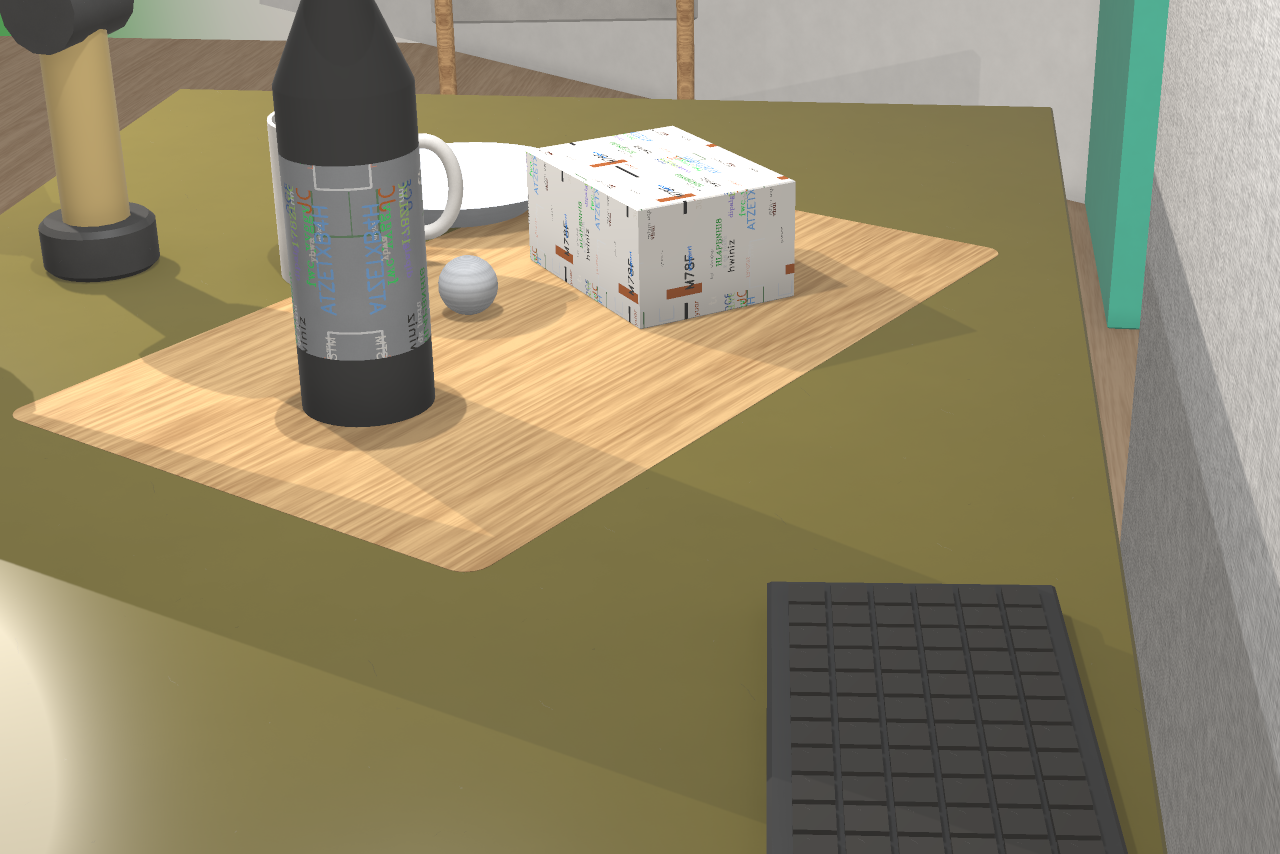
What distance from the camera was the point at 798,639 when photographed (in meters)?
0.847

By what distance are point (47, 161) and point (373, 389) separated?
3921mm

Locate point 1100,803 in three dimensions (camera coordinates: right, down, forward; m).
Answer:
(0.172, 0.140, 0.738)

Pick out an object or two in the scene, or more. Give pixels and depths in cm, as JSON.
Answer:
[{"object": "ball", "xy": [468, 285], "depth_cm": 123.7}]

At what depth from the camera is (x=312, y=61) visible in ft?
3.371

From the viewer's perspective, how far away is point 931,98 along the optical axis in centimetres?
452.1

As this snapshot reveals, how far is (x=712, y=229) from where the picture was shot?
123.1cm

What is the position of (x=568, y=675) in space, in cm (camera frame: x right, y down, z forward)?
(-3.1, 10.7, 85.6)

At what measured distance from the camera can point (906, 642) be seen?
0.843m

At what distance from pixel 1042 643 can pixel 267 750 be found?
1.072ft

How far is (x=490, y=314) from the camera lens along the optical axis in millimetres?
1260

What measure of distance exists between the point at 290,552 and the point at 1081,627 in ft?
1.239

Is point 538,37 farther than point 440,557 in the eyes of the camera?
Yes

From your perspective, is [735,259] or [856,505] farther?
[735,259]

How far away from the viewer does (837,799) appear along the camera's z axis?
0.744 metres

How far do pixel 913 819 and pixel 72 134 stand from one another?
0.818 m

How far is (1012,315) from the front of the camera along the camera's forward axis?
4.079 ft

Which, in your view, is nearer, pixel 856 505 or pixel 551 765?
pixel 551 765
